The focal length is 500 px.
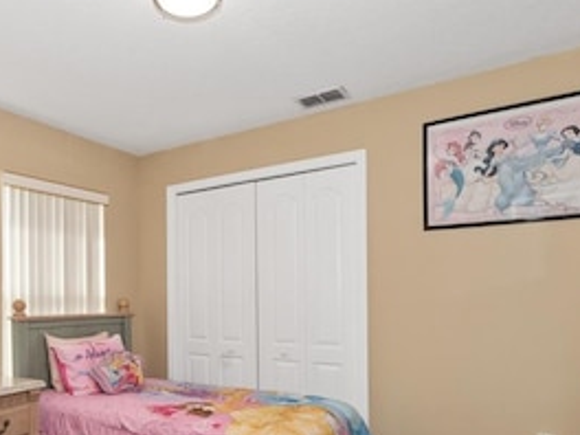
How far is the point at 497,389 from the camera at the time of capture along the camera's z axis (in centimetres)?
307

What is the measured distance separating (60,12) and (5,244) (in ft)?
5.38

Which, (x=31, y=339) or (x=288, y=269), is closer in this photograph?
(x=31, y=339)

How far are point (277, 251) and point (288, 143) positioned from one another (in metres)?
0.79

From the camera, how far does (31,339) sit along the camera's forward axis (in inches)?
122

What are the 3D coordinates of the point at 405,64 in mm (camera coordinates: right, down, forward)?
(579, -815, 3195)

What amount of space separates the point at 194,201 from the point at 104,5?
2.08m

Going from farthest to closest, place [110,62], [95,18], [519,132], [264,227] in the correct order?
[264,227] → [519,132] → [110,62] → [95,18]

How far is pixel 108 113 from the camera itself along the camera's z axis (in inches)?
136

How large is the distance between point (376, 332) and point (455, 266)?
0.63 metres

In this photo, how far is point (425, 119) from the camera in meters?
3.48

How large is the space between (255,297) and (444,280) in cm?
132

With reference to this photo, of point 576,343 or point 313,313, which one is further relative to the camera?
point 313,313

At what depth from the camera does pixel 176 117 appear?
12.1 ft

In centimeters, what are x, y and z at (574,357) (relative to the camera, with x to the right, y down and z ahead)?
(147, 79, 295)

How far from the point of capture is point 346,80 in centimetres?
332

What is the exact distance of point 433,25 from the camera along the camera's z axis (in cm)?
279

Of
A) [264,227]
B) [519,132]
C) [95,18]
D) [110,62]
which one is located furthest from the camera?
[264,227]

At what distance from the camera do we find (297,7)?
2486 mm

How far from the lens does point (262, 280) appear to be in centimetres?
381

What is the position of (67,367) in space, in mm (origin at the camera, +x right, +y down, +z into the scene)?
(-1517, 1012, 2996)

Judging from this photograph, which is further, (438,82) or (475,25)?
(438,82)

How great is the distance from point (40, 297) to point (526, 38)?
10.9ft
